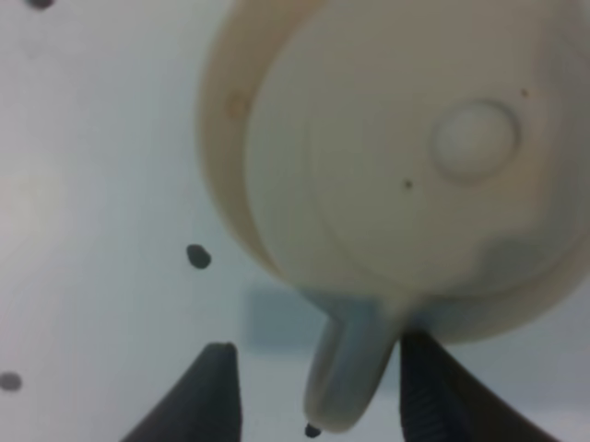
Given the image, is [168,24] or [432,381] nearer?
[432,381]

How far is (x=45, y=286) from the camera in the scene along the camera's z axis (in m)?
0.18

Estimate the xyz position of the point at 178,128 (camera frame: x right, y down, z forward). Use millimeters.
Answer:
(-36, -28, 172)

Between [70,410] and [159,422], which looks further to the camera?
[70,410]

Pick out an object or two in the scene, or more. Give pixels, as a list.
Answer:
- lid (476,139)
- loop handle (345,368)

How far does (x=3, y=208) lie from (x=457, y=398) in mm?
146

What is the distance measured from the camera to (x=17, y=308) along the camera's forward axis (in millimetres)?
178

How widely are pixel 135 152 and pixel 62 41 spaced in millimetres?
38

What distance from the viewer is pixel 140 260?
0.18m

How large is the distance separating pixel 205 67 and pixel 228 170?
1.23 inches

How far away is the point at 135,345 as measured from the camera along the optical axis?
7.18 inches

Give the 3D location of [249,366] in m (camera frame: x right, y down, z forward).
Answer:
(-0.016, 0.048, 0.186)

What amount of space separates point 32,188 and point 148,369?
6.8cm

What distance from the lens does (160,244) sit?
0.582 ft

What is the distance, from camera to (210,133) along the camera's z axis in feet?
0.56

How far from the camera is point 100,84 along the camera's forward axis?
16.8 centimetres

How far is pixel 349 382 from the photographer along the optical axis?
0.13 meters
